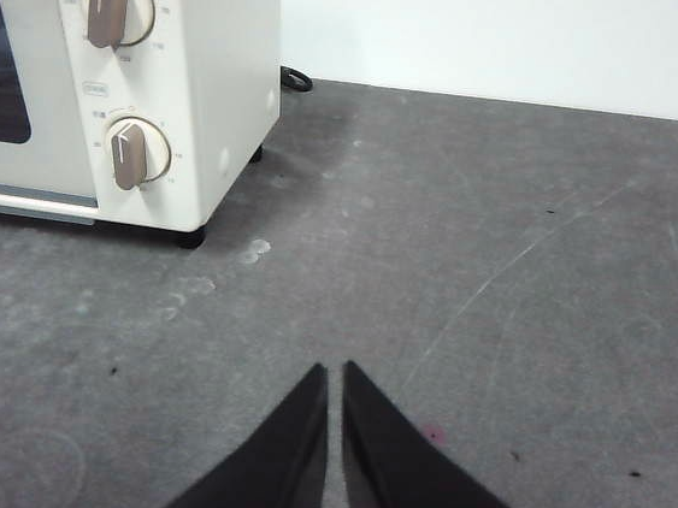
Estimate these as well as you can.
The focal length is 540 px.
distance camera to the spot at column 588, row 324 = 0.331 metres
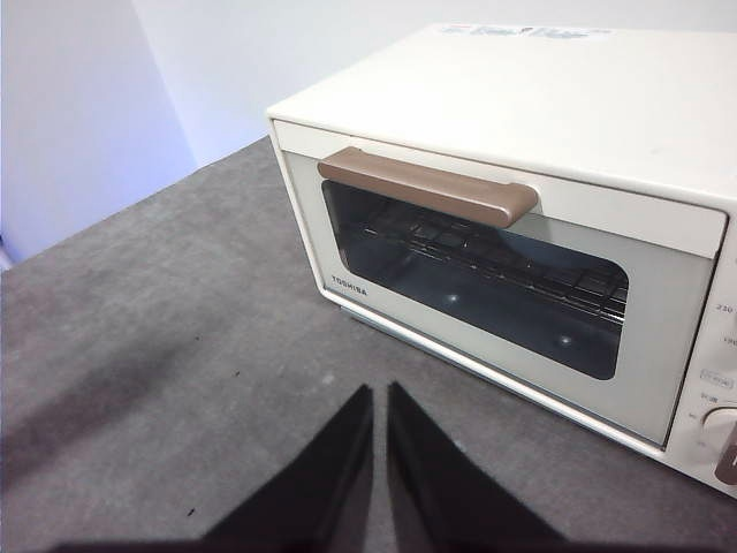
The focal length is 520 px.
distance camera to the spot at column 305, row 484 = 0.079 metres
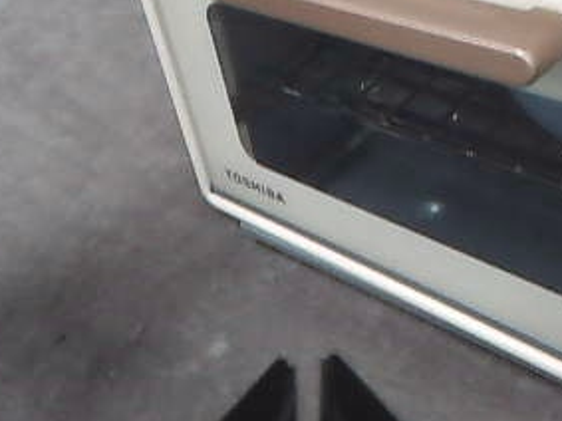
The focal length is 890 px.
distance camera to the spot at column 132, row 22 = 0.720 metres
